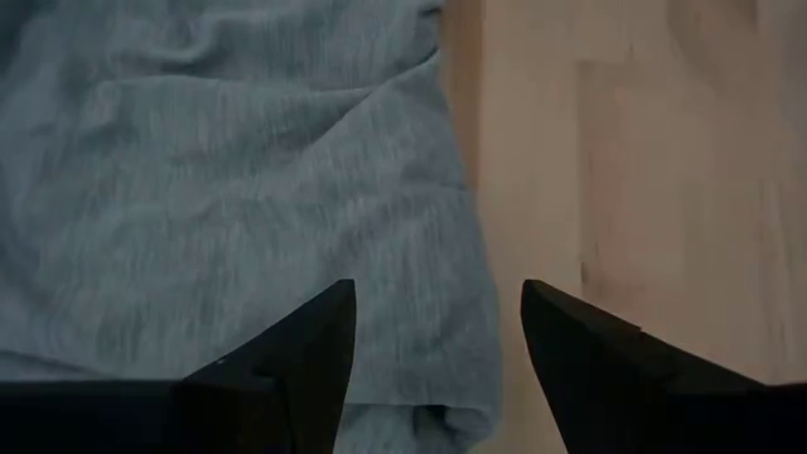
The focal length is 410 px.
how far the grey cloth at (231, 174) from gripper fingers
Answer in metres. 0.116m
